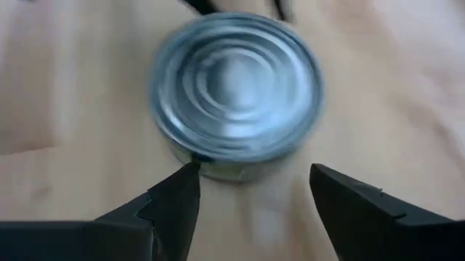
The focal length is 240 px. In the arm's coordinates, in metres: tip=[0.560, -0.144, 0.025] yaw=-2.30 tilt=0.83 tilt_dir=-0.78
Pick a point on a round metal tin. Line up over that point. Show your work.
Round metal tin: at (236, 84)
Where the gripper would land: (256, 176)
Offset right in the picture ≈ -0.011 m
Offset up in the picture ≈ 0.038 m
Picture right, in the arm's axes = (cos(yaw), sin(yaw)) = (cos(-2.30), sin(-2.30)) = (-0.666, -0.746)
Picture up, in the arm's axes = (-sin(yaw), cos(yaw)) = (0.746, -0.666)
Move = offset right × picture right + offset up × picture up = -0.011 × (-0.666, -0.746) + 0.038 × (0.746, -0.666) = (0.036, -0.017) m
Target = tip + move = (0.560, -0.144) + (0.036, -0.017) = (0.596, -0.161) m
Length of the move = √(0.036² + (-0.017)²) = 0.040 m
Lined up already (within 0.02 m)? 0.040 ≥ 0.02, so no
